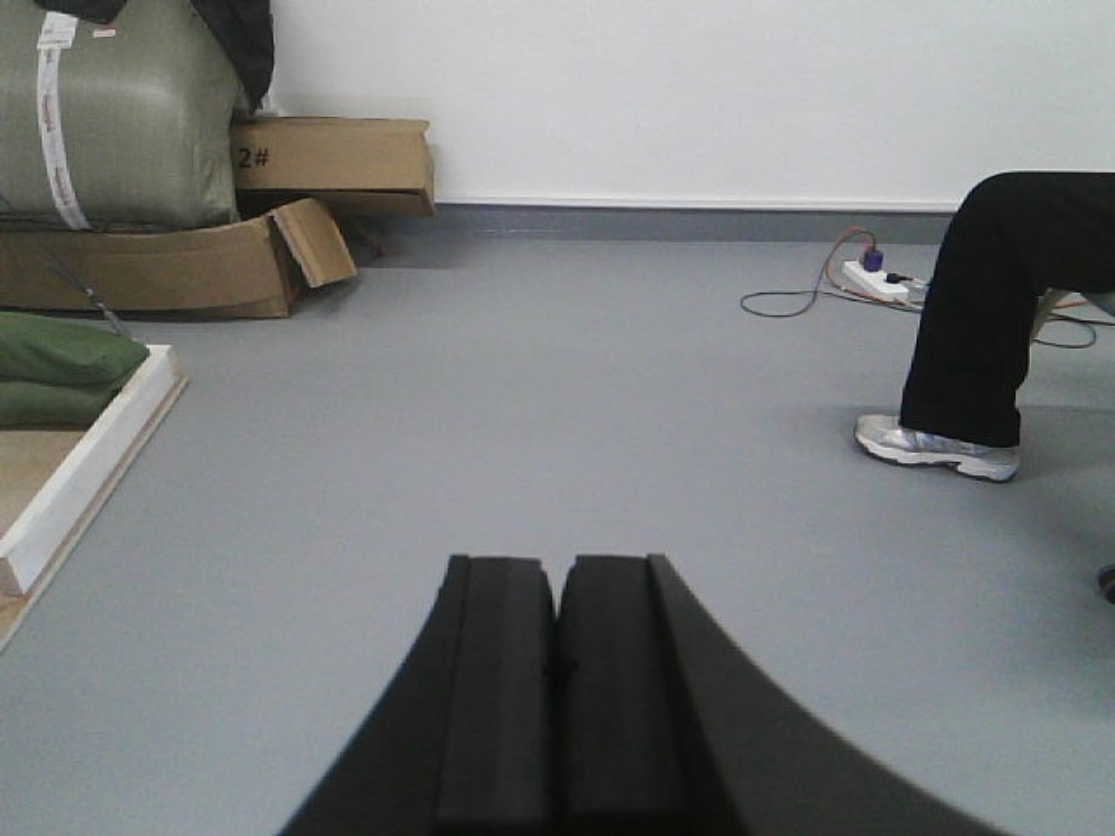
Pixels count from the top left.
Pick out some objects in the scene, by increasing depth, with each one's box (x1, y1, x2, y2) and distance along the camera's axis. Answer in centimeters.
white wooden tray: [0, 345, 186, 650], 140.0 cm
green fabric bag: [0, 312, 150, 427], 165.0 cm
white sneaker: [855, 415, 1019, 482], 167.7 cm
large green sack: [0, 0, 240, 230], 193.6 cm
black fabric bag: [35, 0, 274, 110], 215.2 cm
cardboard box: [0, 117, 434, 317], 223.9 cm
white power strip: [841, 261, 909, 303], 234.7 cm

